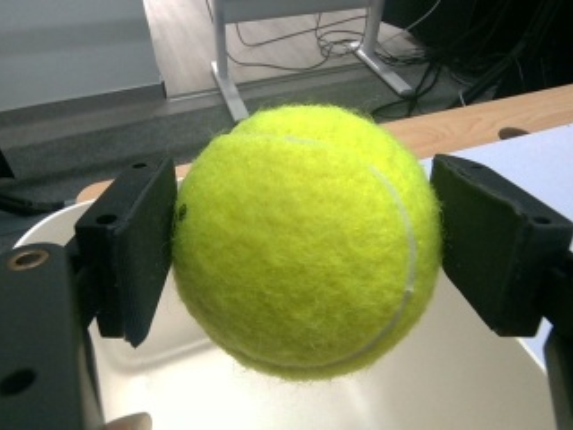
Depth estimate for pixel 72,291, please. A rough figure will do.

It's 6 centimeters away.

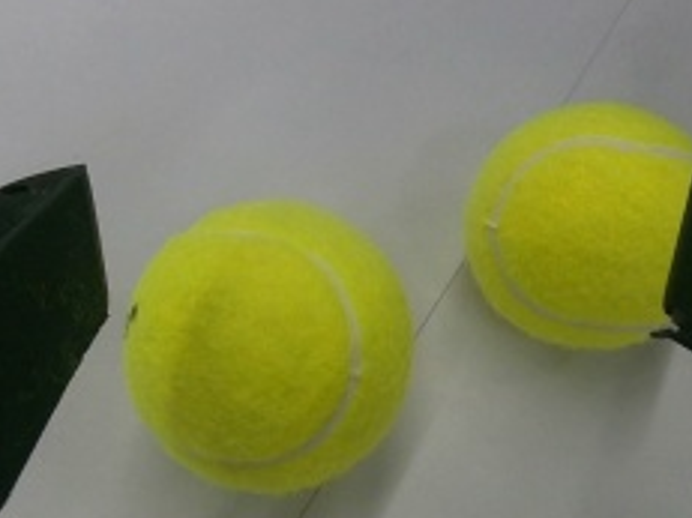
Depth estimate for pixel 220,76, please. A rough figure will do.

It's 24 centimeters away.

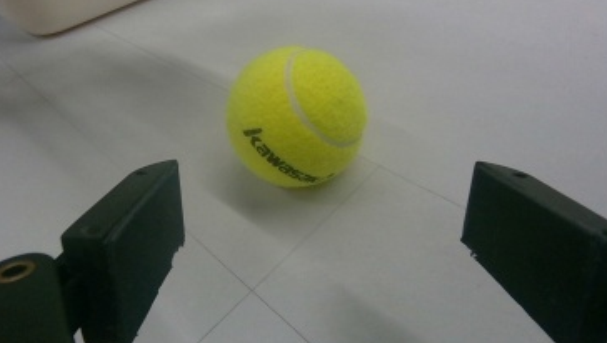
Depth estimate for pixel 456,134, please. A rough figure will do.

It's 21 centimeters away.

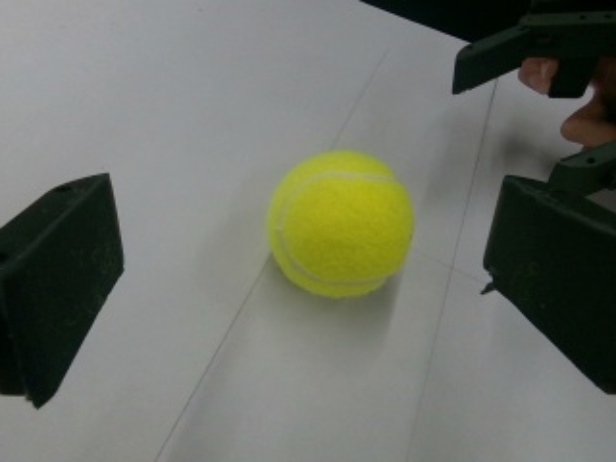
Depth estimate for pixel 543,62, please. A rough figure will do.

It's 23 centimeters away.

